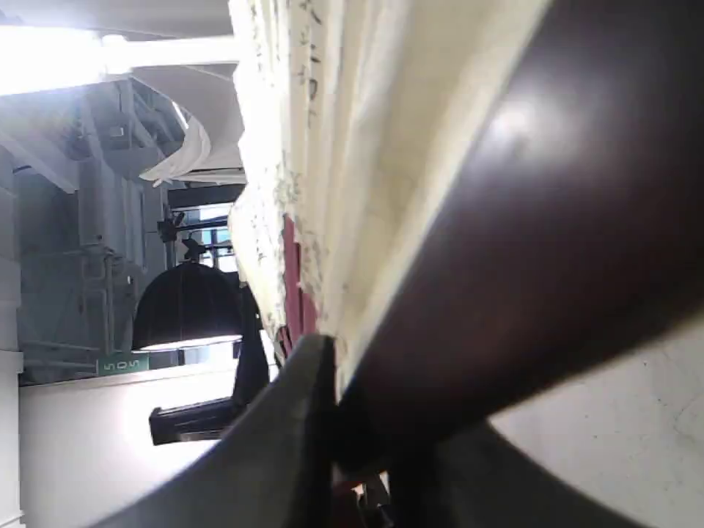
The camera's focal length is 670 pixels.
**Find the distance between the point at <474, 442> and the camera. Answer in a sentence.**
The point at <474, 442> sits about 0.3 feet away.

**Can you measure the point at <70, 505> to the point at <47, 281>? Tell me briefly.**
Straight line: 5.9 feet.

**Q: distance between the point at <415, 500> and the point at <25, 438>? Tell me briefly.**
About 17.5 feet apart.

